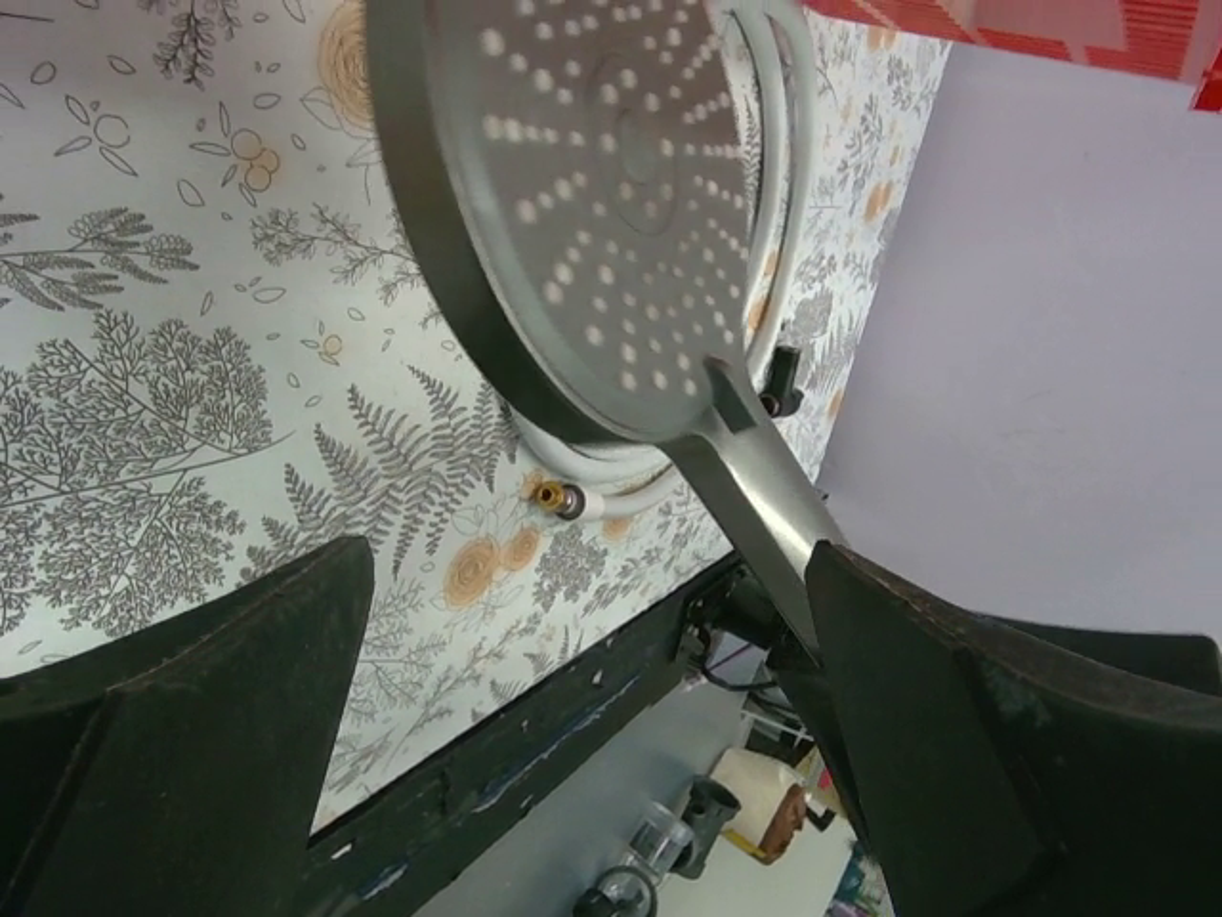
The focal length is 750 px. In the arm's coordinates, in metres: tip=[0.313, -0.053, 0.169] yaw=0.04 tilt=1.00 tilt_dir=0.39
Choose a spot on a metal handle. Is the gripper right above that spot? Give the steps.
Metal handle: at (736, 459)
Spot straight below the gripper: (170, 364)
Error right in the image ≈ 0.047 m
Error up in the image ≈ 0.001 m
Image right, in the arm's axes = (cos(yaw), sin(yaw)) = (cos(0.04), sin(0.04)) = (0.999, 0.040)
Image up, in the arm's axes = (-sin(yaw), cos(yaw)) = (-0.040, 0.999)
Move = error right × image right + error up × image up = 0.047 × (0.999, 0.040) + 0.001 × (-0.040, 0.999) = (0.047, 0.003) m
Target = tip + move = (0.313, -0.053) + (0.047, 0.003) = (0.360, -0.050) m
Distance to move = √(0.047² + 0.003²) = 0.047 m
Lined up (within 0.02 m)? 0.047 ≥ 0.02, so no
